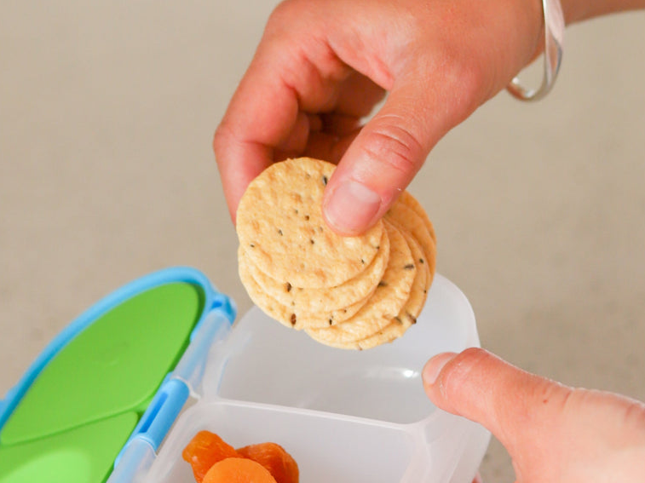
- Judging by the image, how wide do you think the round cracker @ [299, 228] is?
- around 44 mm
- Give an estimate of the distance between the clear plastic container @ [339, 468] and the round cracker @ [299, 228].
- around 82 mm
